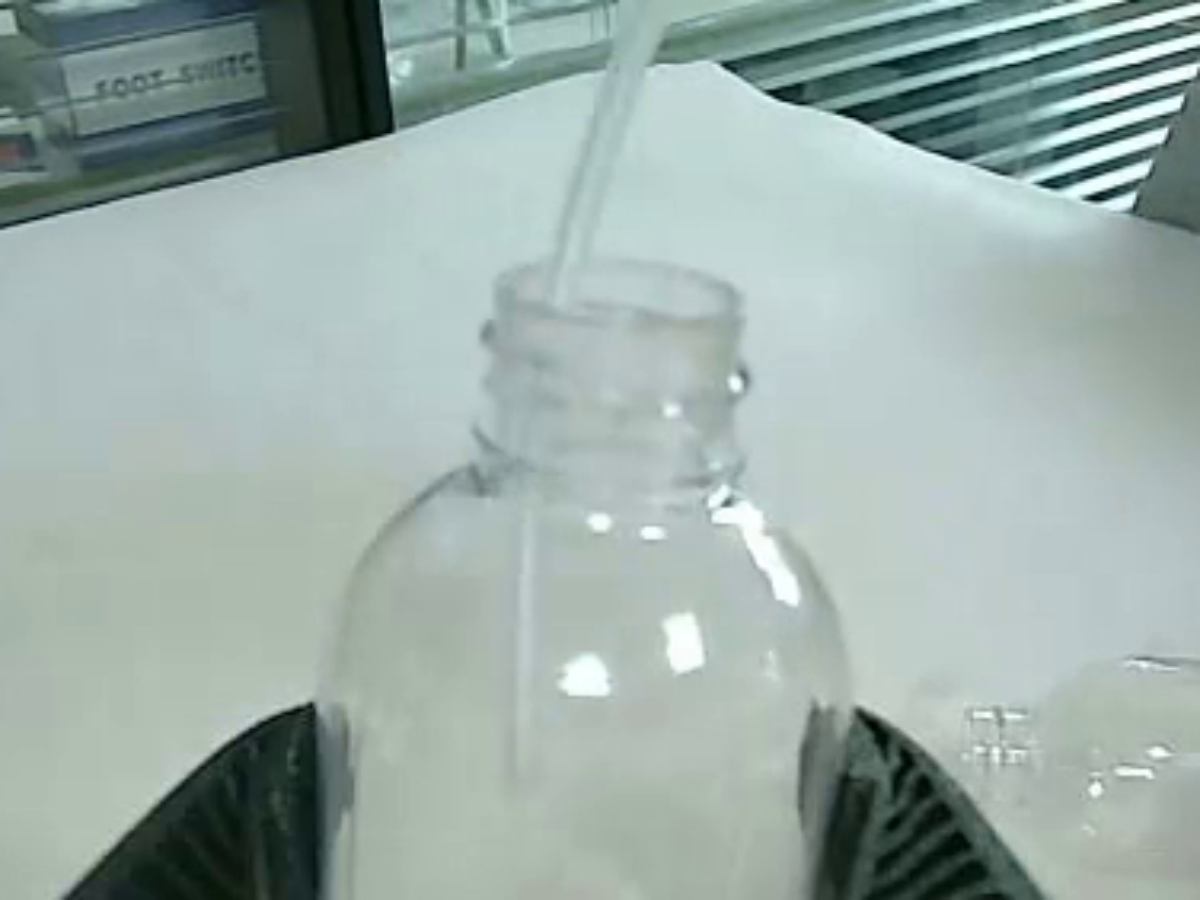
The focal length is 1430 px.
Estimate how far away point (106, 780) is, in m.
0.326
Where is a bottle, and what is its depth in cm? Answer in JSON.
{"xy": [585, 700], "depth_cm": 11.8}
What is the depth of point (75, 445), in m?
0.460
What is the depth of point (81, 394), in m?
0.492
